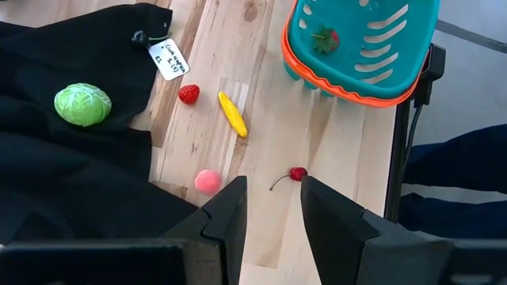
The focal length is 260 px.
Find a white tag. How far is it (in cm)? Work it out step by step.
Pixel: (166, 55)
Endpoints: (159, 42), (178, 76)
Size in pixels = sqrt((178 - 159)**2 + (76 - 42)**2) = 39 px
Real size ~ 5.1 cm
Distance = focal length * real size / size in pixels = 260 * 5.1 / 39 = 34.0 cm
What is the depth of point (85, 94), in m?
0.275
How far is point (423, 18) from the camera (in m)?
0.315
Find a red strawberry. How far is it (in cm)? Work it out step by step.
Pixel: (188, 91)
Endpoints: (178, 94), (198, 94)
Size in pixels = 198 - 178 = 20 px
Real size ~ 2.4 cm
Distance = focal length * real size / size in pixels = 260 * 2.4 / 20 = 31.2 cm
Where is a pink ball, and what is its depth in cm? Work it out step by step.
Pixel: (208, 179)
Endpoints: (195, 180), (220, 185)
Size in pixels = sqrt((220 - 195)**2 + (185 - 180)**2) = 25 px
Real size ~ 3.2 cm
Distance = focal length * real size / size in pixels = 260 * 3.2 / 25 = 33.3 cm
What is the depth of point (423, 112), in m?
1.412
